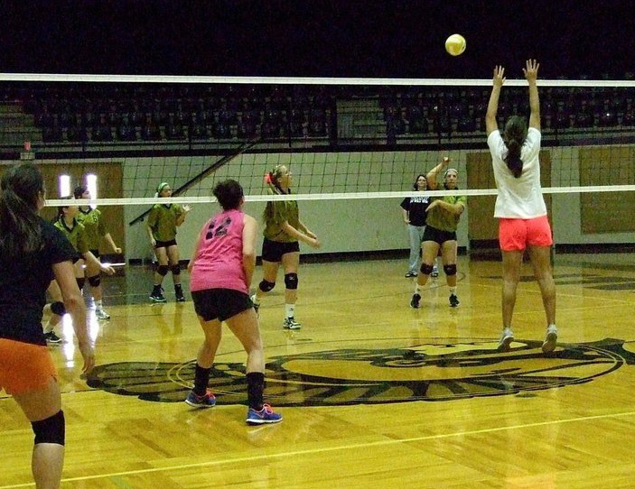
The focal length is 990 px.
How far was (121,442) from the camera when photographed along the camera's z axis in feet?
18.4

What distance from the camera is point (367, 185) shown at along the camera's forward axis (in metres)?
22.5

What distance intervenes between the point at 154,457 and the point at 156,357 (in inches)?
140

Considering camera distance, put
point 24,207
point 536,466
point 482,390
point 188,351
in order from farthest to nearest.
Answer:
point 188,351 → point 482,390 → point 536,466 → point 24,207

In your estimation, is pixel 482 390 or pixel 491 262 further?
pixel 491 262

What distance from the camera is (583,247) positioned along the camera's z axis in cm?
2380

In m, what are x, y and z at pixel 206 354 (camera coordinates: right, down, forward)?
(-0.72, 0.71, 6.36)

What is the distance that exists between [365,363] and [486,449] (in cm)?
295

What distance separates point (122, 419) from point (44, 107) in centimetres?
1626

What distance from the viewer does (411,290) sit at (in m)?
15.1

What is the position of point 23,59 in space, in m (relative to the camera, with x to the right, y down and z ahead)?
(-6.73, -4.24, 22.42)

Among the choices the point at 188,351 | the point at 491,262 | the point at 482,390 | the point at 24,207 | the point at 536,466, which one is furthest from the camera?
the point at 491,262

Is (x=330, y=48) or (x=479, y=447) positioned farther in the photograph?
(x=330, y=48)

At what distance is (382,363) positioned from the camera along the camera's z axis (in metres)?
8.08

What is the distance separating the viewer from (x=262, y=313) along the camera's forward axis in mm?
12620

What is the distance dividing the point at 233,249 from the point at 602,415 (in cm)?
246

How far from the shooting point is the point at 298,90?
73.9ft

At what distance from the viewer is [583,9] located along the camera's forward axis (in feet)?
75.4

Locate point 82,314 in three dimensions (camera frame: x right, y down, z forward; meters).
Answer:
(-0.95, 0.28, 3.96)

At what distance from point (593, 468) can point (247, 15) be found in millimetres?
19843

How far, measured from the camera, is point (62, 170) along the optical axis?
69.7 ft

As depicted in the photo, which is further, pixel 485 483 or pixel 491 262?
pixel 491 262

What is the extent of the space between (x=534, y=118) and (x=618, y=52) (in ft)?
57.2
